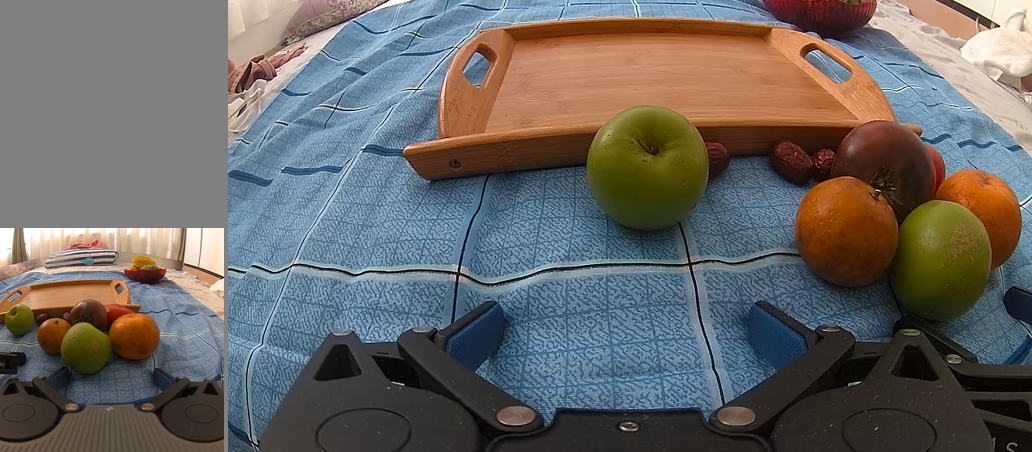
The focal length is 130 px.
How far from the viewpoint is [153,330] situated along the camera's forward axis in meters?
0.145

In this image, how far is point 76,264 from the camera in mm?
1017

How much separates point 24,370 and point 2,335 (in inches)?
4.89

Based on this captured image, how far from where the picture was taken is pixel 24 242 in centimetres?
108.0

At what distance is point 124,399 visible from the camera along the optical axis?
119 millimetres

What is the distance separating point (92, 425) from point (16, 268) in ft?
5.572

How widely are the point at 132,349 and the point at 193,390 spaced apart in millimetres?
84

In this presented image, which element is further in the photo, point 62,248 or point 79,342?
point 62,248

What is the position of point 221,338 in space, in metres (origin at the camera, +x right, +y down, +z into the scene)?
(0.229, -0.002, 0.201)

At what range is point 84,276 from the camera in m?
0.568

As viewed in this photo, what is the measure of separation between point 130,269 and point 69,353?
584 mm

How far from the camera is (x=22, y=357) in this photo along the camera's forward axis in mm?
143

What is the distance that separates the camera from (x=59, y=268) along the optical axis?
100.3 centimetres

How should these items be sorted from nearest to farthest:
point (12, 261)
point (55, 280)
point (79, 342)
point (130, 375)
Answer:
point (79, 342) < point (130, 375) < point (55, 280) < point (12, 261)

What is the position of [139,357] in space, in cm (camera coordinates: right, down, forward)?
(3.2, 2.1, 15.3)

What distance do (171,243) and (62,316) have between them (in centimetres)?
183.6

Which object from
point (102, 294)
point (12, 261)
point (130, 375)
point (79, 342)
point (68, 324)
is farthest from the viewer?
point (12, 261)

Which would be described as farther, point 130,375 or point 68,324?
point 68,324

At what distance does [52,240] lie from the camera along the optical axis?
120.2 centimetres

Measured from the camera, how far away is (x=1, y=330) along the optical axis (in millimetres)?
205

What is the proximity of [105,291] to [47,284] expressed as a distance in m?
0.235

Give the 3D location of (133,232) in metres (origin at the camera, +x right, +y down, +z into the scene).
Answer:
(0.279, -1.369, 1.234)
